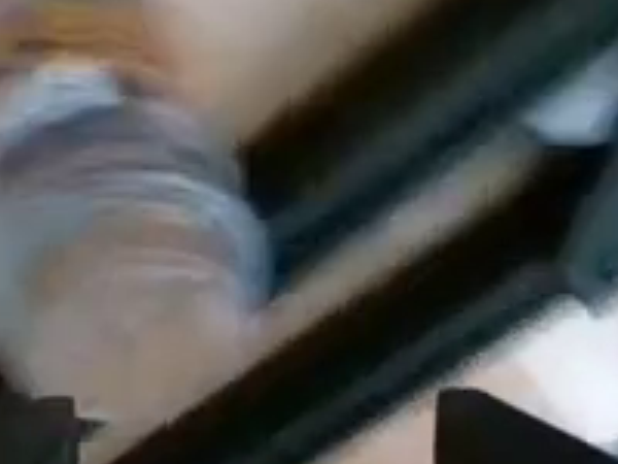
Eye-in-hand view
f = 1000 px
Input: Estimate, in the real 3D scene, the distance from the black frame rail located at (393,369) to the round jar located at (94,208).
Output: approximately 105 mm
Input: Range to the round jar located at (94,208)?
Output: approximately 135 mm
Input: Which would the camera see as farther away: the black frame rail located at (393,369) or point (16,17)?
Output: the black frame rail located at (393,369)
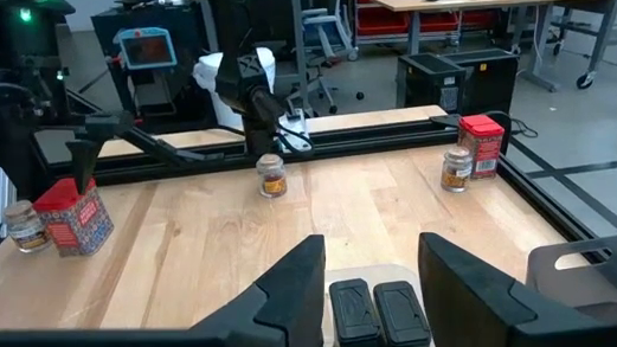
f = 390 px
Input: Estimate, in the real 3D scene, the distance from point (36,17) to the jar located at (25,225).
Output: approximately 254 mm
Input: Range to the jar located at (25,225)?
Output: approximately 495 mm
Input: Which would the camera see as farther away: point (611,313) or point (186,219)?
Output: point (186,219)
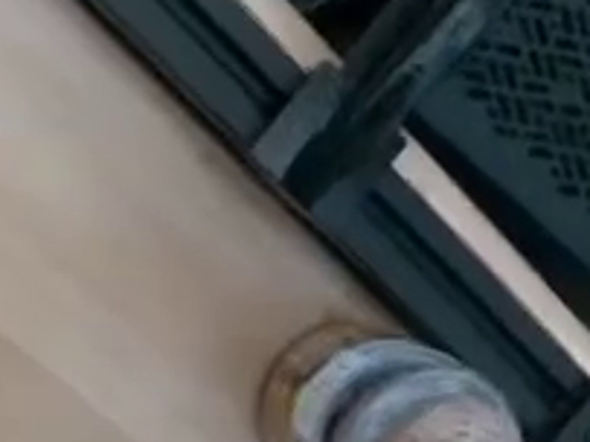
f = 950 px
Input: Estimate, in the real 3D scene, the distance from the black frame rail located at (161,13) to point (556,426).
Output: approximately 134 mm
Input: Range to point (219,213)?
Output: approximately 217 mm
